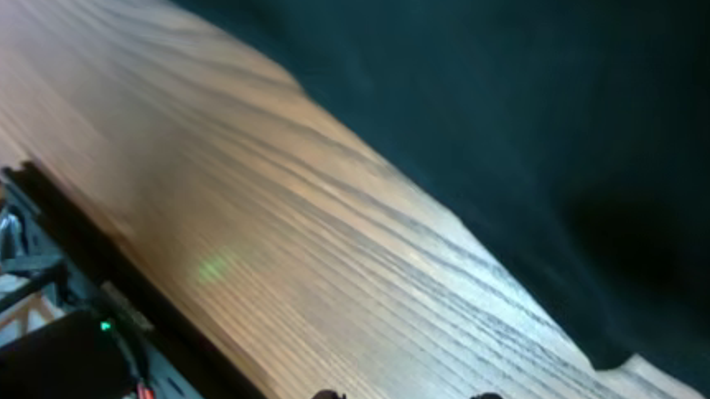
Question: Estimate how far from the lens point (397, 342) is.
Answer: 22.4 cm.

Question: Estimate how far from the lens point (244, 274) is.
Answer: 27.9 cm.

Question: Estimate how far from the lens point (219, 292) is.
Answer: 30.2 cm.

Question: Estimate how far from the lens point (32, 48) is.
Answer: 33.6 cm.

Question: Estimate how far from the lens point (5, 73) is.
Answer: 37.1 cm.

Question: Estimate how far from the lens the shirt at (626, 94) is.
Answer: 13.5 cm.

